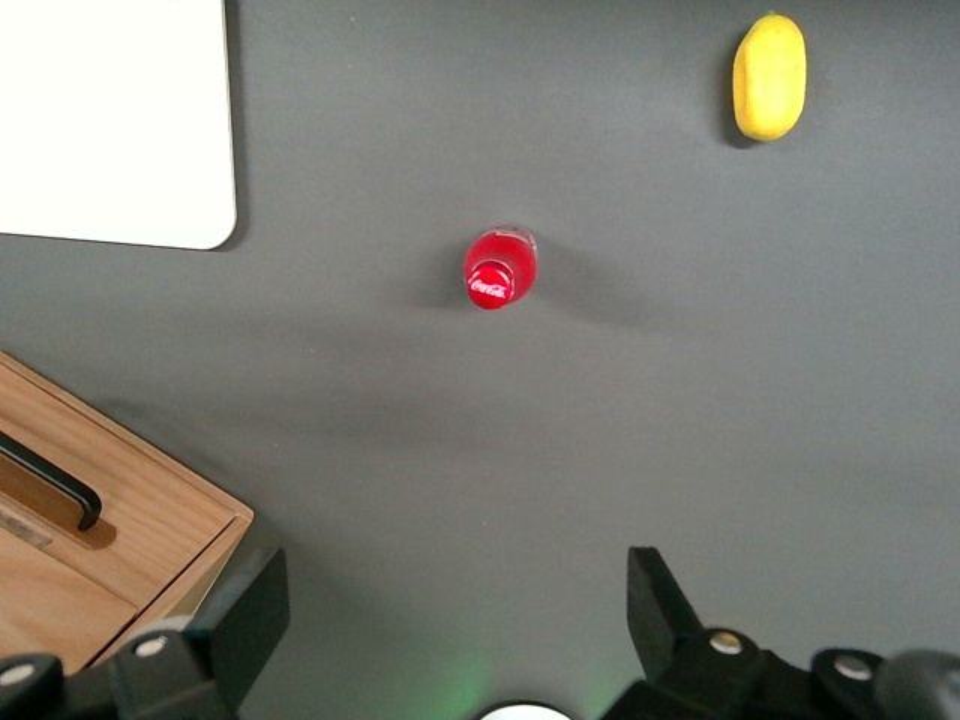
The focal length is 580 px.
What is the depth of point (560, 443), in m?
0.56
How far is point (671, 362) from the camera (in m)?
0.53
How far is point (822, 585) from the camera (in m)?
0.58
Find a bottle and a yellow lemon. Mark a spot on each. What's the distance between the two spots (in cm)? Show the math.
Bottle: at (501, 255), depth: about 35.8 cm
Yellow lemon: at (771, 53), depth: about 41.0 cm
Gap in the image plane: about 24.9 cm
Depth gap = 41.0 - 35.8 = 5.2 cm
Distance = sqrt(gap in the image plane^2 + depth gap^2) = sqrt(24.9^2 + 5.2^2) = 25.4 cm
